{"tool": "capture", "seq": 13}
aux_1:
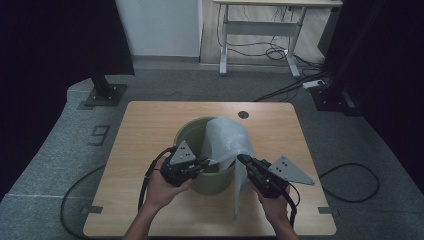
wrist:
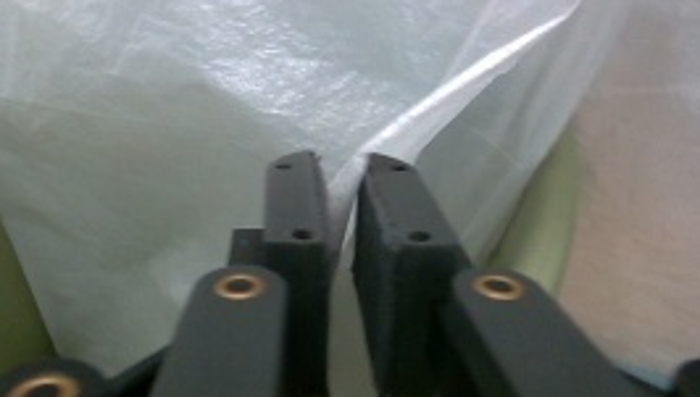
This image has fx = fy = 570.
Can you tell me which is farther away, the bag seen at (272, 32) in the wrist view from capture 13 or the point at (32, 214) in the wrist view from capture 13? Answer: The point at (32, 214) in the wrist view from capture 13 is further away.
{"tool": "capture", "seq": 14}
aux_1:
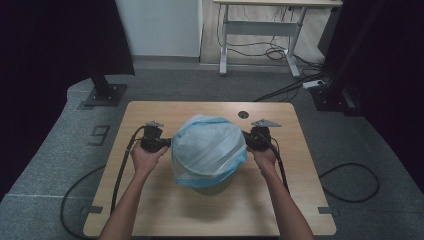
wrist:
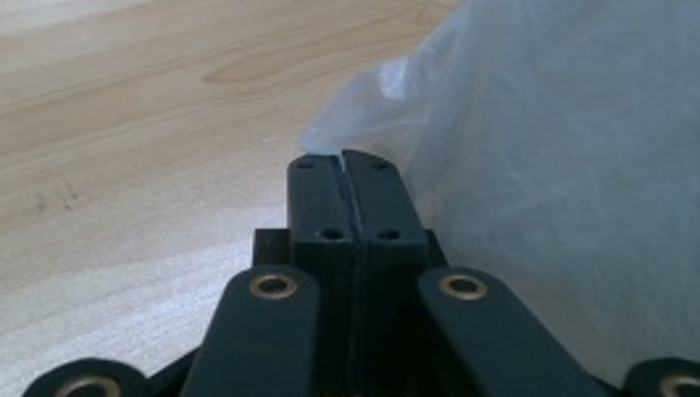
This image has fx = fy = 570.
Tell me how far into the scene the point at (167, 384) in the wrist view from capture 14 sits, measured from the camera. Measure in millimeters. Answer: Roughly 67 mm.
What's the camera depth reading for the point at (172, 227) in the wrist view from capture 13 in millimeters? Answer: Somewhere near 163 mm.
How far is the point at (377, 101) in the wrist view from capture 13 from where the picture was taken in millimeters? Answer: Close to 142 mm.
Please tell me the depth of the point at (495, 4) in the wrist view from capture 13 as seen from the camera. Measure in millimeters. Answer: About 146 mm.
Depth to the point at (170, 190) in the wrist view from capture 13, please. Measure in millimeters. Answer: Estimated at 158 mm.
